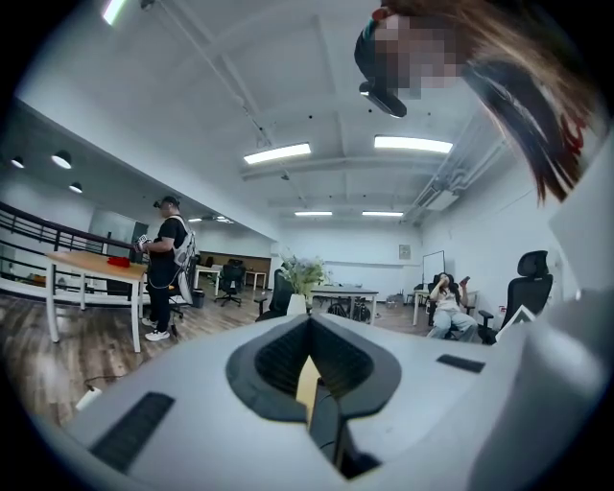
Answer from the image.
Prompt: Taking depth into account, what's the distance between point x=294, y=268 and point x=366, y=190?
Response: about 13.1 feet

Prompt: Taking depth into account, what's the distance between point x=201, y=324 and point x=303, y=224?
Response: about 14.4 feet

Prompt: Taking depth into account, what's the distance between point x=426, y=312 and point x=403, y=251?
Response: about 6.9 feet

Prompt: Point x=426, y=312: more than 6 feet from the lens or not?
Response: yes

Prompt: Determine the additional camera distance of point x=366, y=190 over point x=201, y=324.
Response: about 6.6 feet

